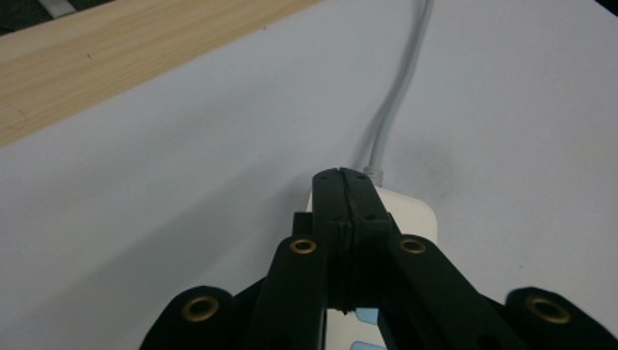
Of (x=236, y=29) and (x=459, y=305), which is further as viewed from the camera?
(x=236, y=29)

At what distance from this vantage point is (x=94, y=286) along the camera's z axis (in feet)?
0.482

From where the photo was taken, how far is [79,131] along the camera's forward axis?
0.175m

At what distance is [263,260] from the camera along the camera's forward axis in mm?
169

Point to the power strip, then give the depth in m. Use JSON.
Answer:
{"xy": [408, 212], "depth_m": 0.167}

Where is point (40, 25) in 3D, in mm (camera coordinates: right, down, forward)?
(-191, -106, 223)

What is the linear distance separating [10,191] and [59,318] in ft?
0.225

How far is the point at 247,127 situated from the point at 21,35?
0.567 ft

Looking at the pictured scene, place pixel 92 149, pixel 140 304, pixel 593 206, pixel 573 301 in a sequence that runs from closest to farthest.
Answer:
pixel 140 304
pixel 92 149
pixel 573 301
pixel 593 206

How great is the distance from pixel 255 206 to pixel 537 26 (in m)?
0.352

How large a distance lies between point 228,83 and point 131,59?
8.0cm

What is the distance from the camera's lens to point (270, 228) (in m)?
0.177

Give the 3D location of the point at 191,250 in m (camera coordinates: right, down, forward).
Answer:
(-0.061, 0.039, 0.163)

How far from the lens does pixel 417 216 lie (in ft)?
0.547

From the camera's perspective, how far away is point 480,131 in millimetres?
247

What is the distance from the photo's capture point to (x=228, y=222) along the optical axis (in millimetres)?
173

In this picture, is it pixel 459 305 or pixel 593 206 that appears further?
pixel 593 206

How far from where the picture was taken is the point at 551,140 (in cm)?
26.2
